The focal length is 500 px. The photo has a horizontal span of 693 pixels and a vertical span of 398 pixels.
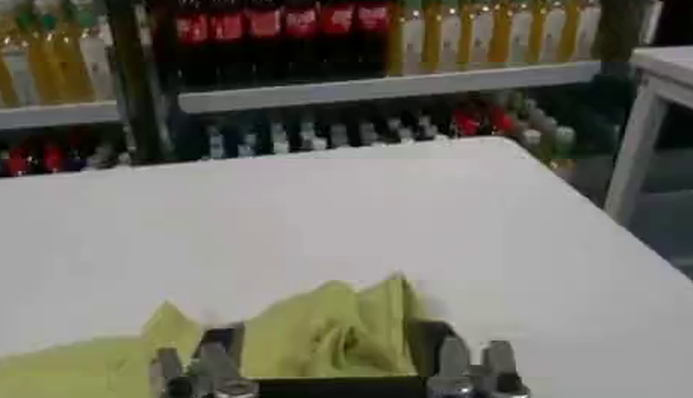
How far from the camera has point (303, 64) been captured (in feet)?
3.360

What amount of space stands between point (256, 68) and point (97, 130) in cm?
45.3

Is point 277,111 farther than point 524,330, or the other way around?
point 277,111

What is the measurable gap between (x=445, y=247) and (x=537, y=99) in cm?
107.2

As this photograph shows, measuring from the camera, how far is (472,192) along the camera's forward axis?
18.65 inches

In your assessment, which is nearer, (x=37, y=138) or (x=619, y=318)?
(x=619, y=318)

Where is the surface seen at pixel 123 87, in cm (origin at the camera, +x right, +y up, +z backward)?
(-39.9, 19.9, -88.1)

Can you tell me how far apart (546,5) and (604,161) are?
36.9cm

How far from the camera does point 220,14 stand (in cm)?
95.5

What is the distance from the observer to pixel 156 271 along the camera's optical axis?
0.365 m

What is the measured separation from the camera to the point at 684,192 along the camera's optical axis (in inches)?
79.42

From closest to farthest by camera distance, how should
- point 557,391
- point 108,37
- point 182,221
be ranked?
point 557,391
point 182,221
point 108,37

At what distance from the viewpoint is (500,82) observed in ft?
3.513

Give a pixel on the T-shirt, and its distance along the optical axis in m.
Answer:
(8, 394), 0.258 m

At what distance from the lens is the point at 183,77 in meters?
0.999

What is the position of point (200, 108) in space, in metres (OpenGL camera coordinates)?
(-0.295, 0.182, -1.006)

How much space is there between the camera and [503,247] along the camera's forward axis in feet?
1.289

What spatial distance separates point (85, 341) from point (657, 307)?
36.6cm
